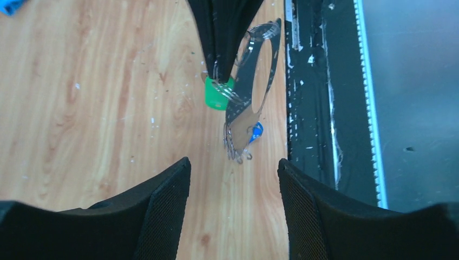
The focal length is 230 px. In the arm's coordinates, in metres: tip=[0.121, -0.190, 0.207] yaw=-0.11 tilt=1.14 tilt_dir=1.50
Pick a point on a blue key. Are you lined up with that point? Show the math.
Blue key: at (260, 132)
Going straight down, the gripper lands at: (245, 181)
Offset right in the picture ~ 0.021 m
Offset up in the picture ~ 0.072 m
Picture right, in the arm's axes = (cos(yaw), sin(yaw)) = (cos(-0.11), sin(-0.11)) = (0.994, -0.110)
Picture up, in the arm's axes = (-sin(yaw), cos(yaw)) = (0.110, 0.994)
Move = offset right * picture right + offset up * picture up = 0.021 * (0.994, -0.110) + 0.072 * (0.110, 0.994) = (0.029, 0.069) m
Goal = tip + move = (0.121, -0.190) + (0.029, 0.069) = (0.150, -0.121) m
Distance to move = sqrt(0.029**2 + 0.069**2) = 0.075 m
Lined up (within 0.02 m)? 0.075 >= 0.02, so no
